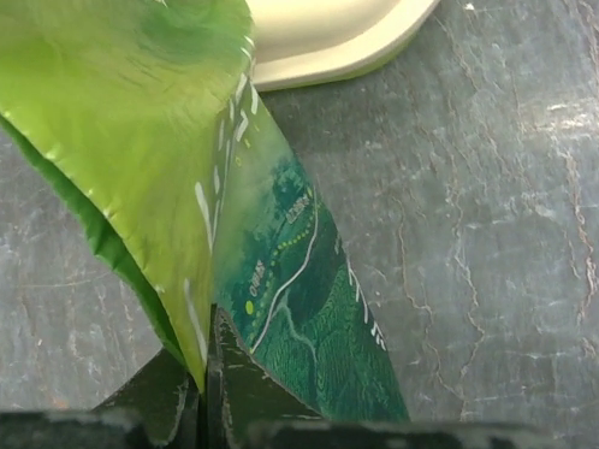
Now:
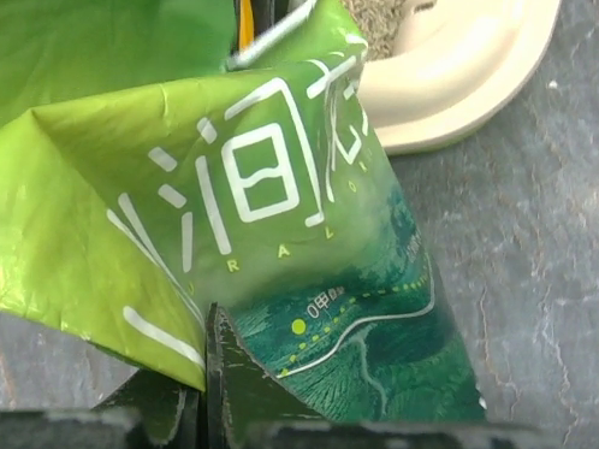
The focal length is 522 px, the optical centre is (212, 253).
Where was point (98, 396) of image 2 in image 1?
[37, 345]
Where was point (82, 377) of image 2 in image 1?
[20, 324]
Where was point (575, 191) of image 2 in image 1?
[487, 117]
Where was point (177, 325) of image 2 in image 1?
moved
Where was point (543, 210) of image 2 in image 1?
[457, 136]
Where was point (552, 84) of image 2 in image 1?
[469, 7]
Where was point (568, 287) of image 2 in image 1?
[479, 211]
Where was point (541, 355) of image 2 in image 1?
[454, 278]
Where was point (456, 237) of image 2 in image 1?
[376, 167]
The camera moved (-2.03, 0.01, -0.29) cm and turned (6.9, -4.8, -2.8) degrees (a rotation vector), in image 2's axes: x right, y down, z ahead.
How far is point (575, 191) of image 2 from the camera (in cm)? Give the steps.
Same point in image 1: (487, 117)
Lens distortion: small
With the camera's turn undone = (487, 117) rotated by (-6.9, 4.8, 2.8) degrees = (543, 192)
Disparity in x = 543 − 575 = -32 px
Pixels from centre = 543 − 212 = 331 px
Depth = (focal length × move right − pixels from centre × move ahead) ÷ disparity = (522 × (-2.03) − 331 × (-0.29)) ÷ (-32) = (-1059.66 − (-95.99)) ÷ (-32) = -963.67 ÷ (-32) = 30.1 cm
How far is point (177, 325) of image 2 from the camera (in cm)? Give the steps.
Same point in image 1: it moved, so can't triangulate
Estimated depth ≈ 10.1 cm
